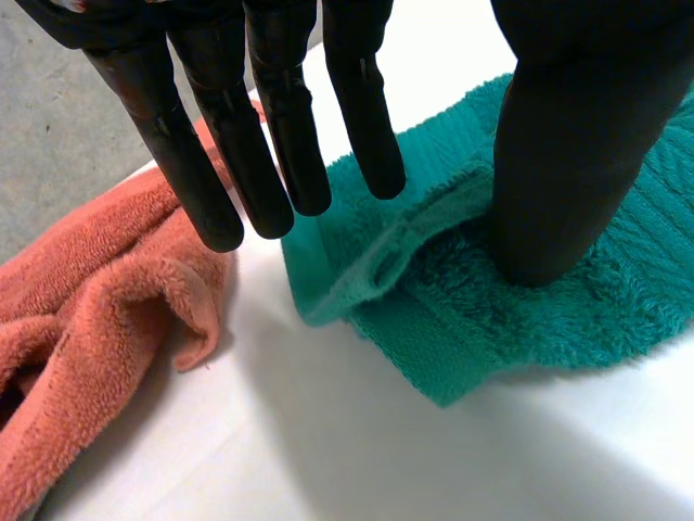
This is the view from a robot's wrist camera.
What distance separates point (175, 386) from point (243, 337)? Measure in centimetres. 3.5 centimetres
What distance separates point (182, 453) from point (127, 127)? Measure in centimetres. 54.3 centimetres
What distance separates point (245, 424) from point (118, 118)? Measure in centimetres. 55.0 centimetres
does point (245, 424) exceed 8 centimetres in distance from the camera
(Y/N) Y
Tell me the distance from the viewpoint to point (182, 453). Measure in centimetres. 15.9 centimetres
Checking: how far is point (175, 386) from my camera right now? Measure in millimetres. 182 millimetres
